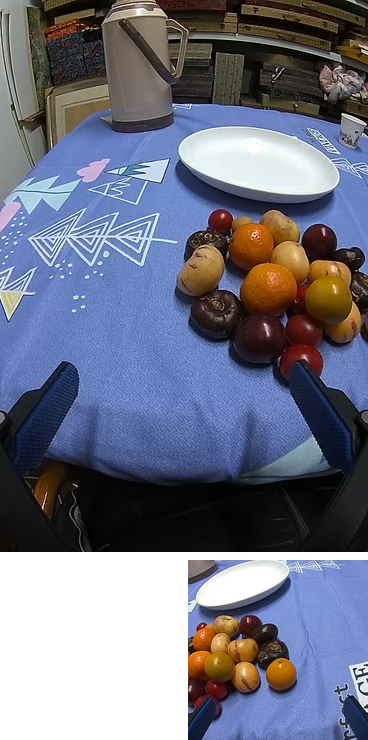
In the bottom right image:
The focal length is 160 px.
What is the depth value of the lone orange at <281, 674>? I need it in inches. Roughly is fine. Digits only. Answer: 7
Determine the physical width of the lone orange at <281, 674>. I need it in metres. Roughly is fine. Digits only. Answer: 0.04
